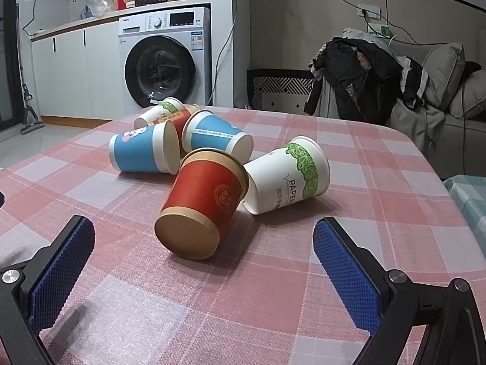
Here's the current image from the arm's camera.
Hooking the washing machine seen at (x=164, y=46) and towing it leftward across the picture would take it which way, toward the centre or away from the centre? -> Away from the centre
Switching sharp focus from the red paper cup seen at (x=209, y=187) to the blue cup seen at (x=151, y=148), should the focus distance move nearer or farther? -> Farther
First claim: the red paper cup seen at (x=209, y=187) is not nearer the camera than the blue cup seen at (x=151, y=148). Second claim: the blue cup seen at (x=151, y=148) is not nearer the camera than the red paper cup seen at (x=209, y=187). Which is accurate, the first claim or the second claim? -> The second claim
